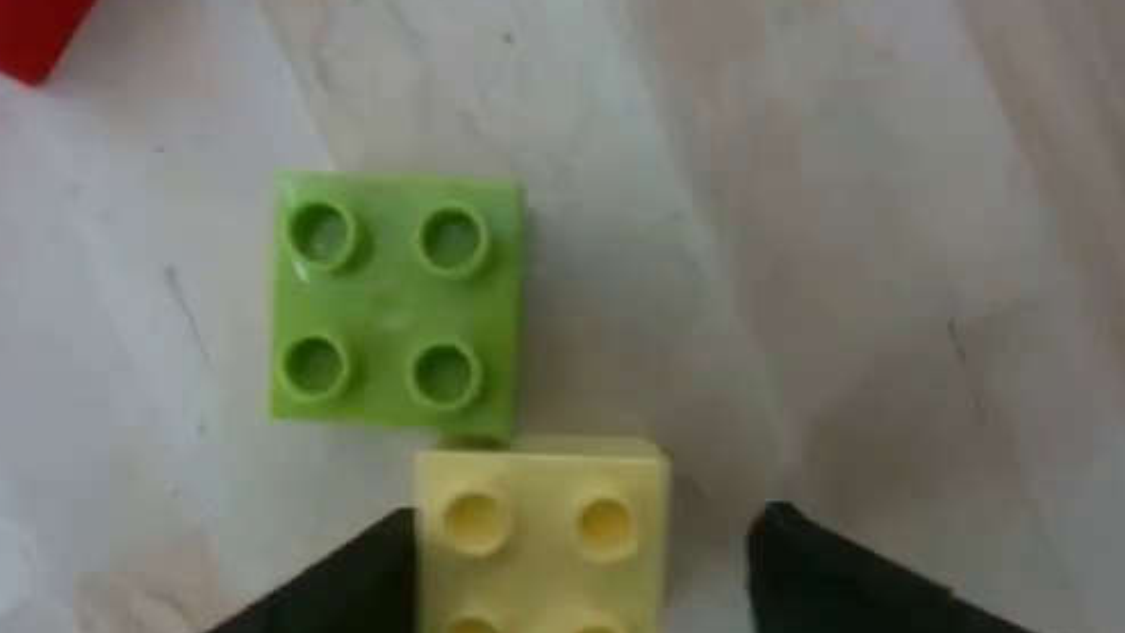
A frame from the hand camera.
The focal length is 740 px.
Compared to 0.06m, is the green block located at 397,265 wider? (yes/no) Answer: no
